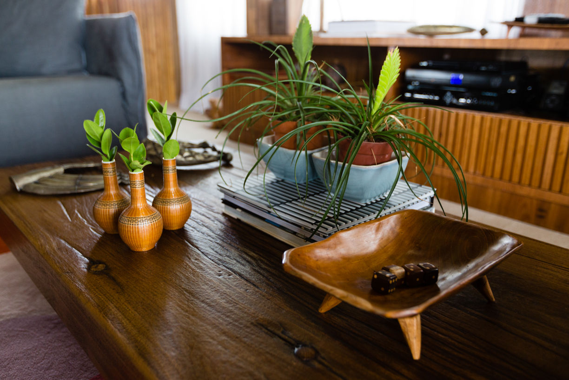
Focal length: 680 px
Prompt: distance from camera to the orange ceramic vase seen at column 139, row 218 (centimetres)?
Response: 101.8 centimetres

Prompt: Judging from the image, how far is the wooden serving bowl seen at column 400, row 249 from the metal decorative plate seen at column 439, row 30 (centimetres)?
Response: 139.6 centimetres

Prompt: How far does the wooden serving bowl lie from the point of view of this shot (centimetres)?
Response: 95.8 centimetres

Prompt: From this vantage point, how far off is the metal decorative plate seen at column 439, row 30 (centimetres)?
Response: 217.4 centimetres

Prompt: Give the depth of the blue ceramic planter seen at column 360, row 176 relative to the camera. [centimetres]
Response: 106.6 centimetres

